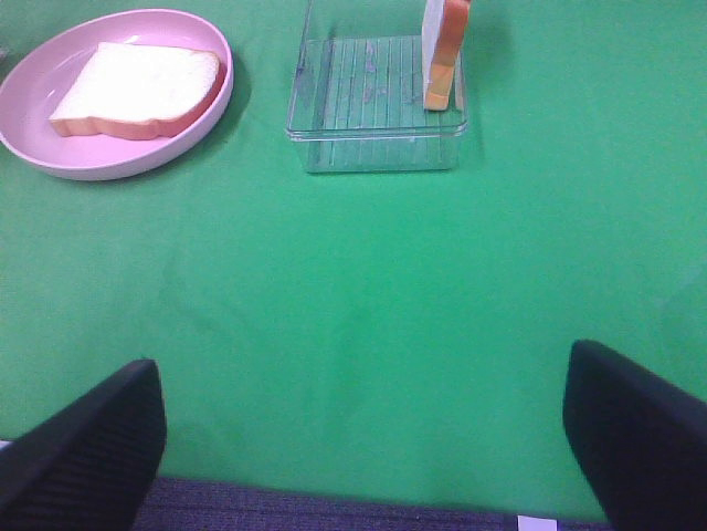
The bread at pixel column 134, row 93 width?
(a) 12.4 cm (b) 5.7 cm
(a) 12.4 cm
